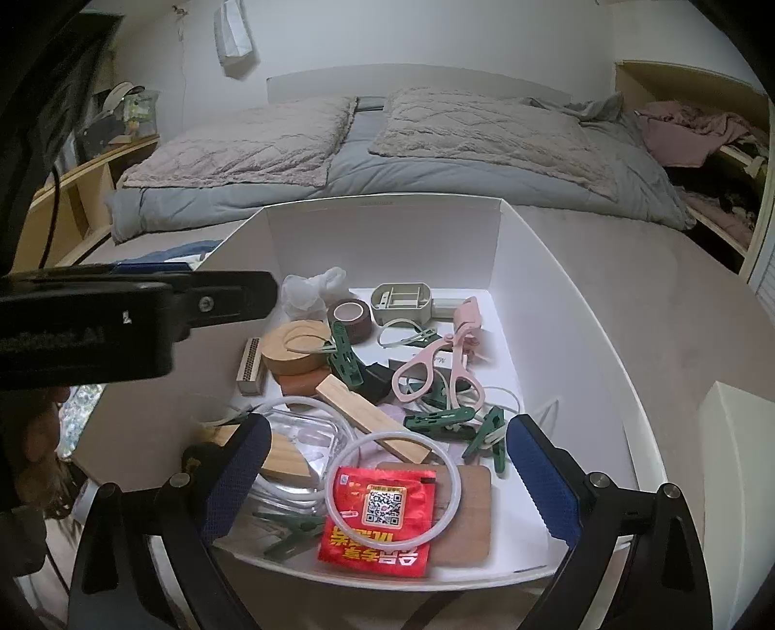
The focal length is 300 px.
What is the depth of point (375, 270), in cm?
33.7
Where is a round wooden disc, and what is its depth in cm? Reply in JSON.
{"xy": [281, 362], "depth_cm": 23.3}
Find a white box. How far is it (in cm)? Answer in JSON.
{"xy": [466, 245], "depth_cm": 31.3}
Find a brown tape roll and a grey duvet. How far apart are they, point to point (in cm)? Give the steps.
Brown tape roll: at (351, 311), depth ~ 29.0 cm
Grey duvet: at (388, 178), depth ~ 64.6 cm
Offset across the image ~ 35.2 cm
Depth offset = 64.6 - 29.0 = 35.6 cm
Total distance = sqrt(offset across the image**2 + depth offset**2) = sqrt(35.2**2 + 35.6**2) = 50.1 cm
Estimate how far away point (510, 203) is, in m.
0.632
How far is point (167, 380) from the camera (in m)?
0.159
